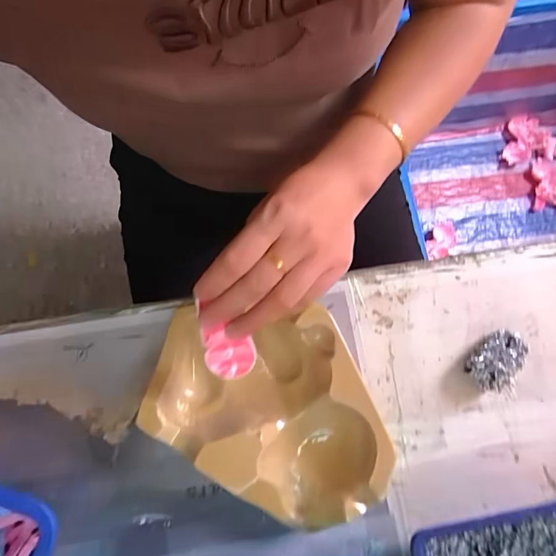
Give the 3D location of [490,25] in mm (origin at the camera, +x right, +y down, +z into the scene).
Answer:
(165, -196, 296)

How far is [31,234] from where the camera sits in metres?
1.09

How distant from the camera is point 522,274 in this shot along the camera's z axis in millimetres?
358

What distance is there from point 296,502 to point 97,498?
0.521 feet

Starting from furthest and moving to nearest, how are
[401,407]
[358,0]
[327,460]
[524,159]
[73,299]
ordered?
[524,159]
[73,299]
[401,407]
[327,460]
[358,0]

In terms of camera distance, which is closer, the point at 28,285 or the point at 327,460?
the point at 327,460

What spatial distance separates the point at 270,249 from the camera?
23.0 centimetres

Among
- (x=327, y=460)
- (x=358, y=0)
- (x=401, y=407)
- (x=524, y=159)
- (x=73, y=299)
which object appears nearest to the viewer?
(x=358, y=0)

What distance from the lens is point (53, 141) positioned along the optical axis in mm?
1118

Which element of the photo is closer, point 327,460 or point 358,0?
point 358,0

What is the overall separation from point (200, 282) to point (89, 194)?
1.02 meters

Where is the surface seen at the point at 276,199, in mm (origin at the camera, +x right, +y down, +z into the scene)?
(-1, -48, 232)

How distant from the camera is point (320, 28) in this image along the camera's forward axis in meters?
0.23

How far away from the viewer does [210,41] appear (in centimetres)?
21.8

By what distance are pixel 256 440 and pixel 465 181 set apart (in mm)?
1109

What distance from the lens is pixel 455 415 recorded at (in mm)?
329

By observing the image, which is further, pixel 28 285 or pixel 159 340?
pixel 28 285

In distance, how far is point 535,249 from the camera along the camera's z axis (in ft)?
1.19

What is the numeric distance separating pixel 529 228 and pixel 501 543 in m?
1.05

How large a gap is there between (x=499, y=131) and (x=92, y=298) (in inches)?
50.41

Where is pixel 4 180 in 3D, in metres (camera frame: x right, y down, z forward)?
(-0.797, -0.284, 1.112)

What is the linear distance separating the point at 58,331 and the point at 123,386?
0.254 feet

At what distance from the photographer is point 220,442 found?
0.27 m
